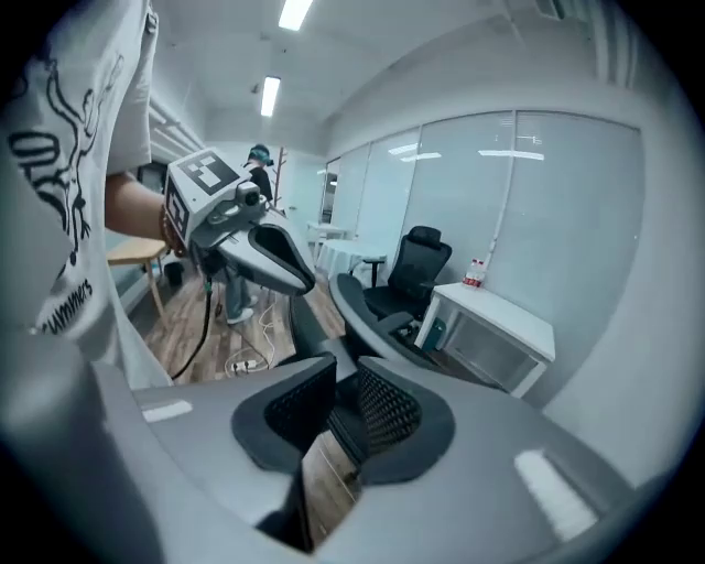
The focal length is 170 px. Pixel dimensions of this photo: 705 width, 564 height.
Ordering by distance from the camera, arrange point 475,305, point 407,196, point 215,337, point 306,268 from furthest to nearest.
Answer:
point 407,196 > point 215,337 > point 475,305 > point 306,268

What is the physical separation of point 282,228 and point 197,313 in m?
2.17

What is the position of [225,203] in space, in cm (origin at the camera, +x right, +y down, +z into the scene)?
(-14.6, -9.0, 15.7)

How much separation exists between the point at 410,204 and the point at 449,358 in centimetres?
189.4

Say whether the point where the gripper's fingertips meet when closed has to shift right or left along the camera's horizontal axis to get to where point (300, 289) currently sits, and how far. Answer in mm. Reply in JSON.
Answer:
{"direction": "left", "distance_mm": 46}

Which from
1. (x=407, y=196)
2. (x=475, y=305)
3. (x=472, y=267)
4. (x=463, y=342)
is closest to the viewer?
(x=475, y=305)

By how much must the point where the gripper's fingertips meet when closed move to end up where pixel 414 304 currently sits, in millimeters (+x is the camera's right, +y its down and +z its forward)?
(592, 172, 1375)

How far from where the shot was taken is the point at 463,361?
4.771ft

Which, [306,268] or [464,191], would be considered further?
[464,191]

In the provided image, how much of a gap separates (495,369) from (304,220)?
5044mm

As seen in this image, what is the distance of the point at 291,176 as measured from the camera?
393.3 centimetres

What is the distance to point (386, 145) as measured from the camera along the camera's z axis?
219.3cm

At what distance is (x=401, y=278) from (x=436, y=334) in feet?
2.17

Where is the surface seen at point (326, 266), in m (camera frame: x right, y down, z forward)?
(-0.306, -0.176, 2.037)

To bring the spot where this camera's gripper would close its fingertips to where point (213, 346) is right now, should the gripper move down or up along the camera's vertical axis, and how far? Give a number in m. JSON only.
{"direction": "down", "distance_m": 0.552}

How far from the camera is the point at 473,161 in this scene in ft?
3.99

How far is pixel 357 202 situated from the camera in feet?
9.91

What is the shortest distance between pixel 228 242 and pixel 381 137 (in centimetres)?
314.9

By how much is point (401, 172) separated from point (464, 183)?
37.80 inches

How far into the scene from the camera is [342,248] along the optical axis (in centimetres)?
195.9

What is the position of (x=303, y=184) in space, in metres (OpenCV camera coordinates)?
(-1.319, -2.640, 4.145)

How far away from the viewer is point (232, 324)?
5.008ft

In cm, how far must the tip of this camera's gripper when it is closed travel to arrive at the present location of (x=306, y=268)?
11.3

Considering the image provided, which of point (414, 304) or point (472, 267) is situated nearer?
point (472, 267)

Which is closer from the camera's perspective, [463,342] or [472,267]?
[472,267]

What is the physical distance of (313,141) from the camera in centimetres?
370.2

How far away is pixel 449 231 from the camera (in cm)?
157.1
